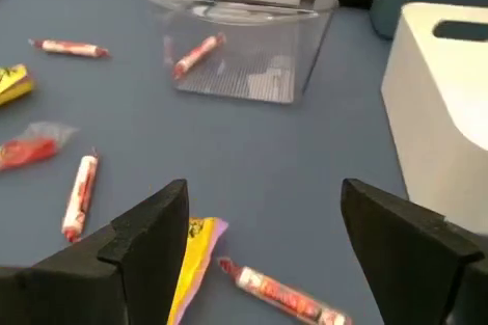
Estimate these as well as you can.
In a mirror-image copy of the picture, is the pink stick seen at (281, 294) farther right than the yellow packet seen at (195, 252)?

no

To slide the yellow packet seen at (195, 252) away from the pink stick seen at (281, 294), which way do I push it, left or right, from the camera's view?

left

